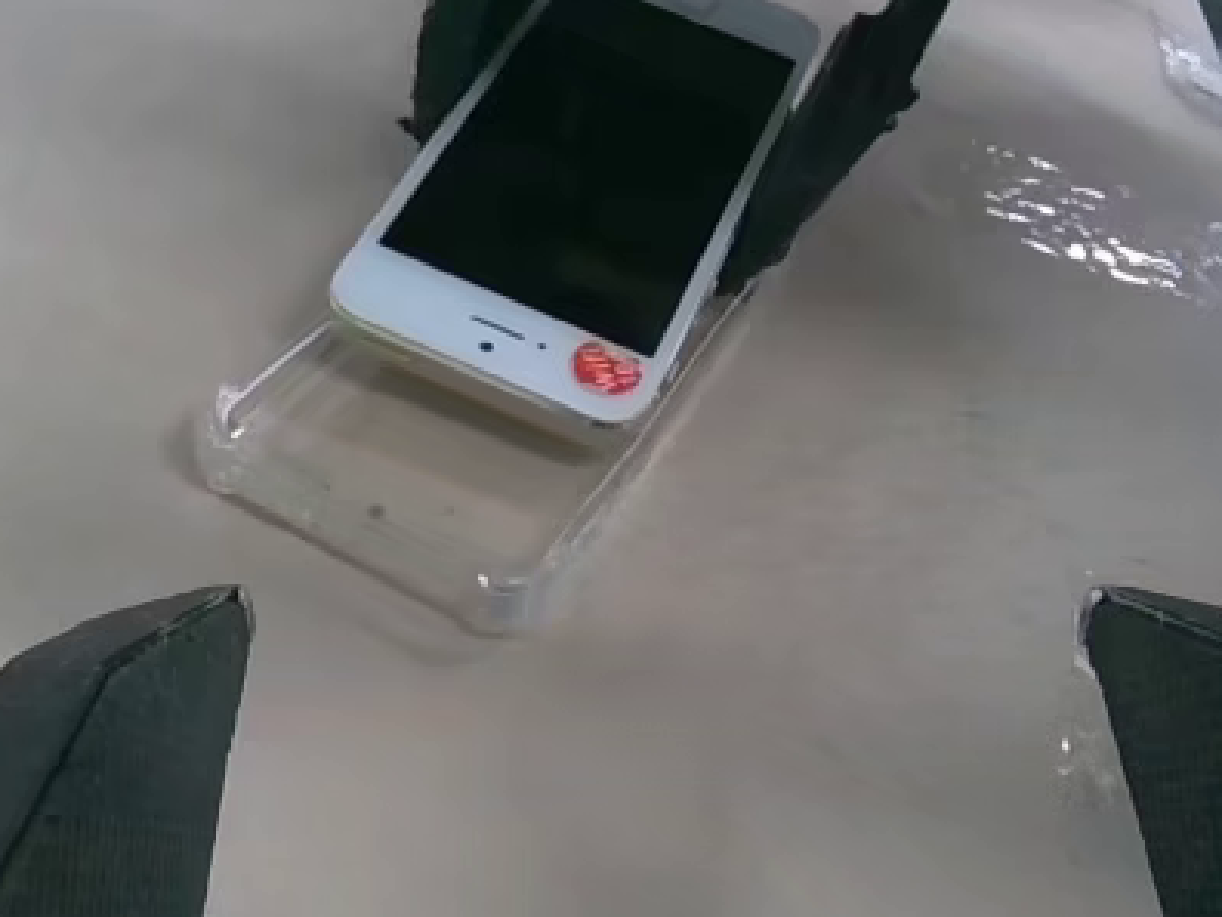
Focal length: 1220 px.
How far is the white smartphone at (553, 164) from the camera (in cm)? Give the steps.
Actual span: about 5.5 cm
Edges: (450, 113), (726, 251)
Span in the image = sqrt((726 - 450)^2 + (251 - 113)^2) = 309 px
Depth = focal length * actual span / span in the image = 1220 * 5.5 / 309 = 21.7 cm
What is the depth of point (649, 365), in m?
0.191
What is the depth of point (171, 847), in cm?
8.2
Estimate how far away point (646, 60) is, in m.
0.226
